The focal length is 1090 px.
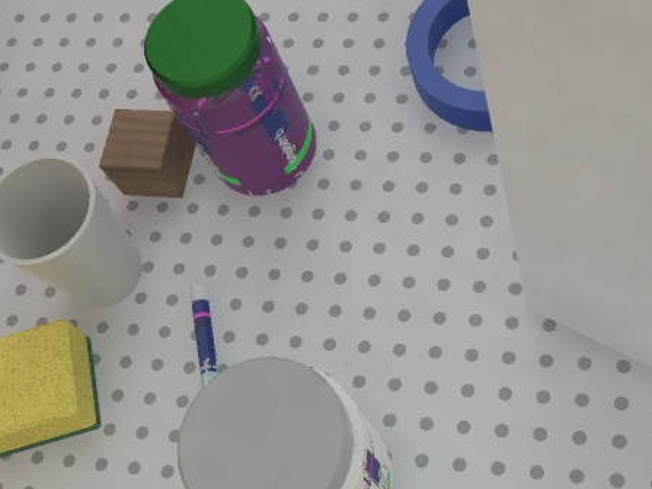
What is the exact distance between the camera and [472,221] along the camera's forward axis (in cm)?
62.7

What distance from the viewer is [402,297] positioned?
61.8 centimetres

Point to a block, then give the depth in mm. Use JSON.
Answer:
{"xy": [147, 153], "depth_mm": 651}

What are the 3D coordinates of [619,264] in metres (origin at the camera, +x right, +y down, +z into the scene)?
(0.127, 0.008, 0.466)

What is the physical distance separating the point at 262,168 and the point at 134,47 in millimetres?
168

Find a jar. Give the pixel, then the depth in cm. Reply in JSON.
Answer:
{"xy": [230, 90], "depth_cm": 56.8}

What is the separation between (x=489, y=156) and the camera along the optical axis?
0.642 m

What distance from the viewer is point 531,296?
0.571m

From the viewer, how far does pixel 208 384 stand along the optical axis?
0.513 metres

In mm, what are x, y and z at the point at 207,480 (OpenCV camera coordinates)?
(-54, 107, 494)

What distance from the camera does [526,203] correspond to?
1.526 feet

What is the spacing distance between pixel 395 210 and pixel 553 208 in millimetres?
196

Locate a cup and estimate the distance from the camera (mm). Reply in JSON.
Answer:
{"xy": [50, 219], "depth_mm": 644}

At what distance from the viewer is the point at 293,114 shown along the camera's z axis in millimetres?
620

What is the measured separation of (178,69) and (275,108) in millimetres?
63

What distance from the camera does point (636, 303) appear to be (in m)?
0.495

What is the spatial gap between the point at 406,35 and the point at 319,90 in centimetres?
6.7
